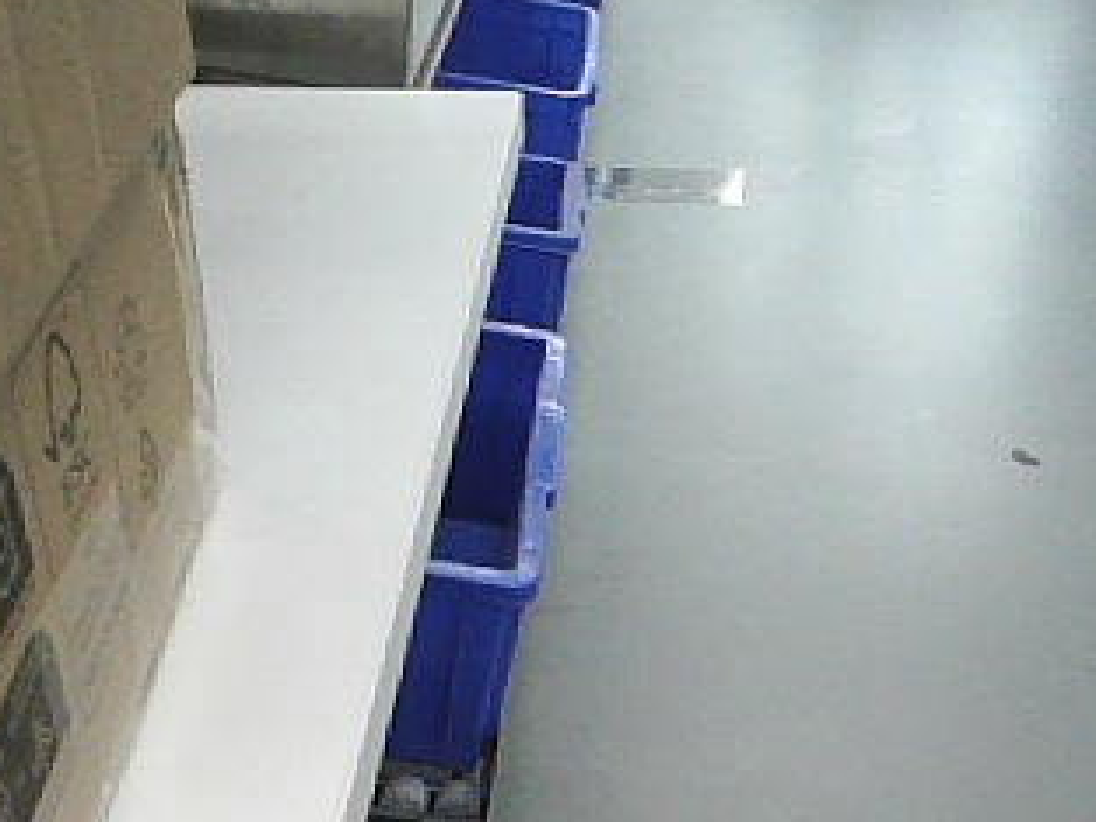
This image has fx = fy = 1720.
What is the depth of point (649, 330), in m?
2.351
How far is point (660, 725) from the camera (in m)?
1.650
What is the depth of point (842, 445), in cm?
208.1
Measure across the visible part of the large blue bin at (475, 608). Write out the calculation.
Real size ≈ 38.8 cm
Edges: (440, 762), (539, 333)
Apparent size = √((539 − 440)² + (762 − 333)²) = 440 px
